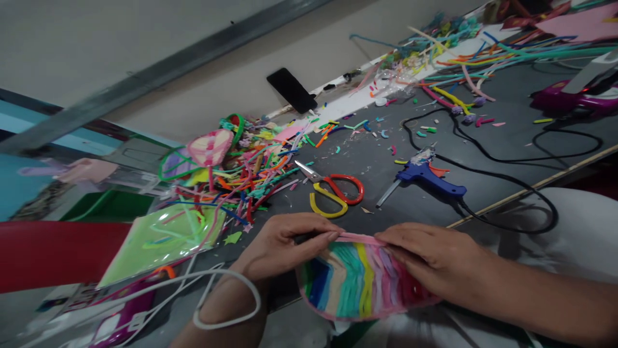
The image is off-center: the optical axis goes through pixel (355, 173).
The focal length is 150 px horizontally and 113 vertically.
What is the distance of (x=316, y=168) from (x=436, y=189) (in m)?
0.263

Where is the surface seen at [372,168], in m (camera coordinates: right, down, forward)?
(0.037, -0.014, 0.326)

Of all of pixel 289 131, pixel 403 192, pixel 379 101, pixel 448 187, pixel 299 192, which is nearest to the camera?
pixel 448 187

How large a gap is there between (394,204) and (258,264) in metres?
0.206

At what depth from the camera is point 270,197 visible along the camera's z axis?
1.198 feet

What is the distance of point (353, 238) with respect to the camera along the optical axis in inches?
7.32

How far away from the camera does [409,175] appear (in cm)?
26.4

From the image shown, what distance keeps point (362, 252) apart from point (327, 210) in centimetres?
12.4

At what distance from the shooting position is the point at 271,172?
0.383 meters

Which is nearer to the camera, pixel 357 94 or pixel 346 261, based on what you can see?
pixel 346 261

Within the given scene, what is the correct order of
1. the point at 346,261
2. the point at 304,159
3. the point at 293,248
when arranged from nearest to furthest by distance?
1. the point at 293,248
2. the point at 346,261
3. the point at 304,159

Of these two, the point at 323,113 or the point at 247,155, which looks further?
the point at 323,113

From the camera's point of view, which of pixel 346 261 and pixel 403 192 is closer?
pixel 346 261

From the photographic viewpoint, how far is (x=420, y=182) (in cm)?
27.0

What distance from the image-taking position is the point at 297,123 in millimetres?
524

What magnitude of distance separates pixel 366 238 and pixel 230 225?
0.340 metres

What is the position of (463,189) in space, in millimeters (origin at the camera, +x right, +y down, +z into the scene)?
(161, 32, 227)

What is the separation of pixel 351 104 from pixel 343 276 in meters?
0.568

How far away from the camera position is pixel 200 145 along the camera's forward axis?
0.467 metres

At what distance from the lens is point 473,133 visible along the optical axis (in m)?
0.304

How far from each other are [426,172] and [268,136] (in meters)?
0.488

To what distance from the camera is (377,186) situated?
0.296m

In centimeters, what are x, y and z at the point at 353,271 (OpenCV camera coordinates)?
(-0.2, 17.8, 21.1)
